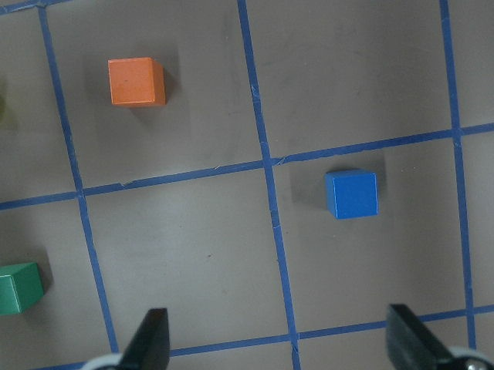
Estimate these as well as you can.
Q: teleop check: sideways distance from claw to the green cube?
A: My estimate is 0.295 m left.
